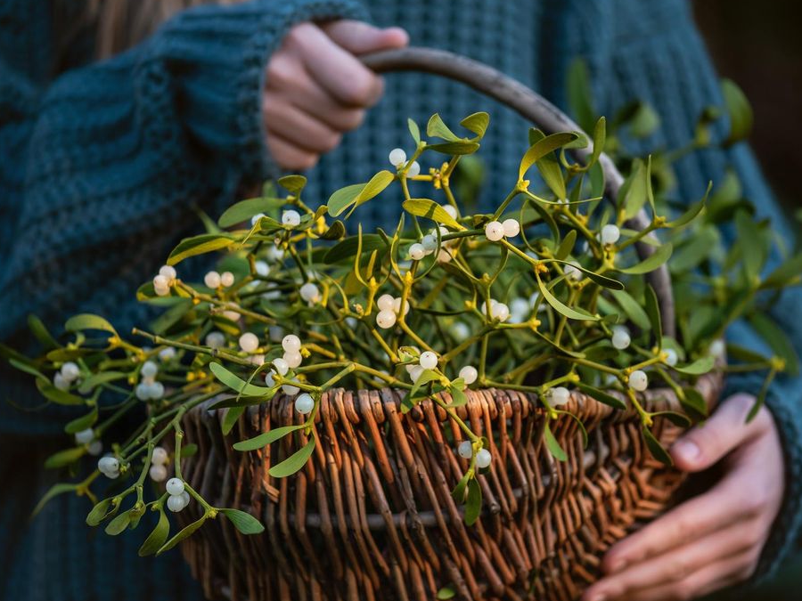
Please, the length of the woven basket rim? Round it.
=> 12 inches
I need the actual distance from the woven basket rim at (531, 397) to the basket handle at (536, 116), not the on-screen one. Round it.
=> 7 inches
